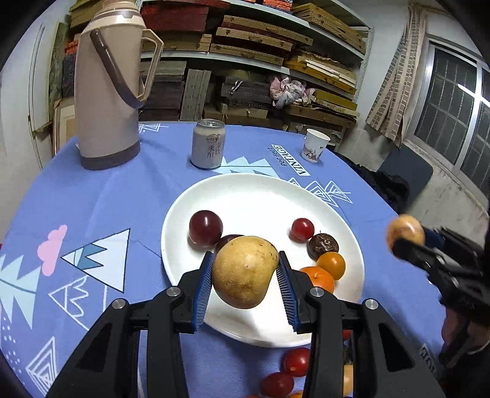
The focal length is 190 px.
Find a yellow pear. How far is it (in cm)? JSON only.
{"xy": [243, 271], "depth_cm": 9.3}
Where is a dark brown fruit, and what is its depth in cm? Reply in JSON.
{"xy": [323, 246], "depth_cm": 22.7}
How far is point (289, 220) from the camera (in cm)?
28.4
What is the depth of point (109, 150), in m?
0.290
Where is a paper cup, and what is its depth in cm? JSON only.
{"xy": [315, 150], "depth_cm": 48.4}
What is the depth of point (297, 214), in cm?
29.8
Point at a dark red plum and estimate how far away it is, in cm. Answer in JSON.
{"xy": [205, 228], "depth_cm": 19.4}
